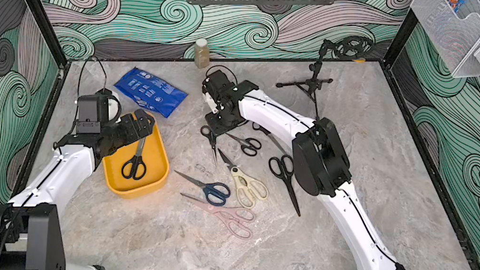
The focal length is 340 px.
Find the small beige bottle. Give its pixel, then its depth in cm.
(203, 52), 115.9 cm
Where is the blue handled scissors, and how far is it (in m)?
(216, 193), 0.911 m
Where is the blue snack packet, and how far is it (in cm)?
(151, 93), 110.6 cm
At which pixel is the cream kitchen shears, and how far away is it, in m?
(248, 188), 0.920 m
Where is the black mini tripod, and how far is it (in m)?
(312, 84), 1.076 m
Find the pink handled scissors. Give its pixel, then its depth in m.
(237, 219), 0.871 m
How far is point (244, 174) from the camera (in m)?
0.951
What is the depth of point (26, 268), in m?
0.423
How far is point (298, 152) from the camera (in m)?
0.624
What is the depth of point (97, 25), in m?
1.163
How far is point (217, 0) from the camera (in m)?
1.052
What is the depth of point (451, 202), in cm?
95.4
